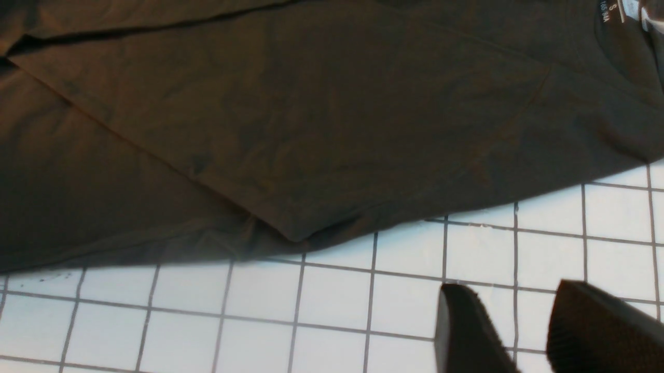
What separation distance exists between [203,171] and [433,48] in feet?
0.649

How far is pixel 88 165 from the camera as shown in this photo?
335 mm

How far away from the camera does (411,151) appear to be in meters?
0.341

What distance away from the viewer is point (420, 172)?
13.24 inches

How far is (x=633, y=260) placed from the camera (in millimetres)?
323

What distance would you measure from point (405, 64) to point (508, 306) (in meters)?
0.191

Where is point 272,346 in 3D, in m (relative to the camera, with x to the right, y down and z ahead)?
(-0.045, 0.098, 0.304)

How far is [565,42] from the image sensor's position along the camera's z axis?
368 millimetres

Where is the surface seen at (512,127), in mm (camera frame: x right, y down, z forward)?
(126, -50, 347)

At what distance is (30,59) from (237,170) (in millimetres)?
184

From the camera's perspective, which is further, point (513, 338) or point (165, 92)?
point (165, 92)

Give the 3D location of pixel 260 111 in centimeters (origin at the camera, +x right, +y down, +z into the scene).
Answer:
(-6.0, -6.2, 34.8)

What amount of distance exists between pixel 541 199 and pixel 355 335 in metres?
0.162

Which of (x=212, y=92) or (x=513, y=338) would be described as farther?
(x=212, y=92)

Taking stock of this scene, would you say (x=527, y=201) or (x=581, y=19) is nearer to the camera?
(x=527, y=201)

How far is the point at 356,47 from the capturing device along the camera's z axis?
1.194ft

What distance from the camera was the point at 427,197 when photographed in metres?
0.331

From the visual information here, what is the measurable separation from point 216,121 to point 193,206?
0.065 metres

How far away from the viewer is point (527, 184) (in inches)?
13.20

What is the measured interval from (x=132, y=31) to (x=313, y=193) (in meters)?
0.191

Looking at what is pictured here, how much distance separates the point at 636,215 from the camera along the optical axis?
0.332m
